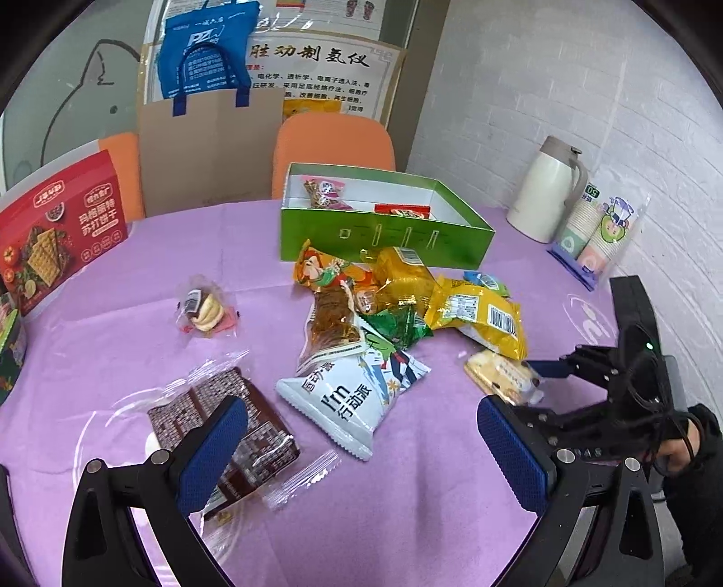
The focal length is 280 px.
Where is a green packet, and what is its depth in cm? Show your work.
Location: (400, 324)
Edge pixels: (389, 308), (409, 346)
Size in pixels = sqrt((409 - 389)^2 + (346 - 308)^2) = 43 px
Real size ≈ 3.7 cm
Depth = focal length * real size / size in pixels = 280 * 3.7 / 43 = 24.1 cm
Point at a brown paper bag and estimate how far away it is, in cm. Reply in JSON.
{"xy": [209, 156], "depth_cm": 58.4}
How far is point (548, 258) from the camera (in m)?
0.505
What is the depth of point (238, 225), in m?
0.365
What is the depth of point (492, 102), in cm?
61.2
